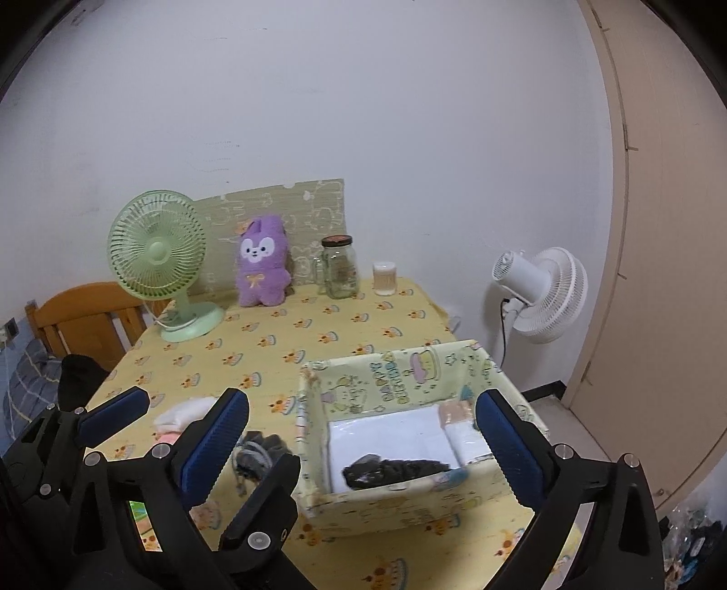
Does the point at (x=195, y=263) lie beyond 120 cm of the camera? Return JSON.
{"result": false}
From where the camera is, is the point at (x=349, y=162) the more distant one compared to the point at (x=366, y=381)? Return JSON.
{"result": true}
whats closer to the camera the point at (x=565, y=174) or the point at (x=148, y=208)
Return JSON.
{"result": "point at (x=148, y=208)"}
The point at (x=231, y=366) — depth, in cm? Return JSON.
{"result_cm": 44.3}
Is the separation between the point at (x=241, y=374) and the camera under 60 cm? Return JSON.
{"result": true}
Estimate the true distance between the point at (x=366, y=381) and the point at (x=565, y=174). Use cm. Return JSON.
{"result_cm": 97.4}
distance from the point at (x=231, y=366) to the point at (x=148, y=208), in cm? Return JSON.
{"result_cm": 33.3}
